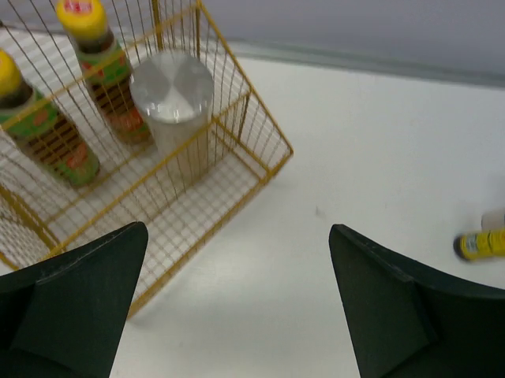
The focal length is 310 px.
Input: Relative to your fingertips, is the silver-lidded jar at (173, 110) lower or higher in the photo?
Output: higher
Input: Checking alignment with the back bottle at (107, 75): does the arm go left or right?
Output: left
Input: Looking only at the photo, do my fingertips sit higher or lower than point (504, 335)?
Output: higher
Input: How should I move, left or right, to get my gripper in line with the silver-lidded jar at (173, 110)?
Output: left
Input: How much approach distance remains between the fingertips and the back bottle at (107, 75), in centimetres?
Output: about 17.8 centimetres
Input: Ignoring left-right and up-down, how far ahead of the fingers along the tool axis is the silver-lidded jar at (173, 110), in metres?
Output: about 0.127 metres
